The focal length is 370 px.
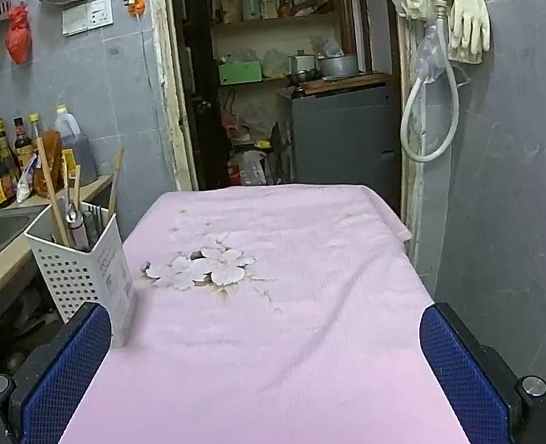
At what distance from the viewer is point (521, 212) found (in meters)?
0.691

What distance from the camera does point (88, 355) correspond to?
0.093 meters

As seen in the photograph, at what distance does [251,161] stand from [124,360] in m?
1.718

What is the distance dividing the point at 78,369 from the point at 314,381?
307 millimetres

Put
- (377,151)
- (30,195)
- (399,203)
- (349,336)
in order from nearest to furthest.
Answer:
(349,336), (30,195), (399,203), (377,151)

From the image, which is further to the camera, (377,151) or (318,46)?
(318,46)

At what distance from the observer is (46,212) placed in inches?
15.34

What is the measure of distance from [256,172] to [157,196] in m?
0.940

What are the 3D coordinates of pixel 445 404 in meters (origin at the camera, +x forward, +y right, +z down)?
(0.296, 0.167, 0.178)

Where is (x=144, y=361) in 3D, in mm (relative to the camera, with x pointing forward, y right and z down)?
(389, -148, 164)

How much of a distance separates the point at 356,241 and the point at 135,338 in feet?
1.220

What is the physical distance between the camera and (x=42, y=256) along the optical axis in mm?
343

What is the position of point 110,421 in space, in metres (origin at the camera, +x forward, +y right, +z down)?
(0.306, -0.161, 0.204)

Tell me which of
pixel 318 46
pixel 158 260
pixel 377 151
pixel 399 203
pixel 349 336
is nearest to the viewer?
pixel 349 336

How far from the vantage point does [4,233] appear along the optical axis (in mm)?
866

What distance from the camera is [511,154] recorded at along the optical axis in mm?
702

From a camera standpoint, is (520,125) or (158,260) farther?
(520,125)

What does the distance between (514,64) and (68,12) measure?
47.19 inches

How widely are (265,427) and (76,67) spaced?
108.1 centimetres

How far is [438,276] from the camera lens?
1.234 m

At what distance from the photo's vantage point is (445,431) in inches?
10.60

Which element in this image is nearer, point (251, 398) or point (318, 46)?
point (251, 398)

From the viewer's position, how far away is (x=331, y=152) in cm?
142.0
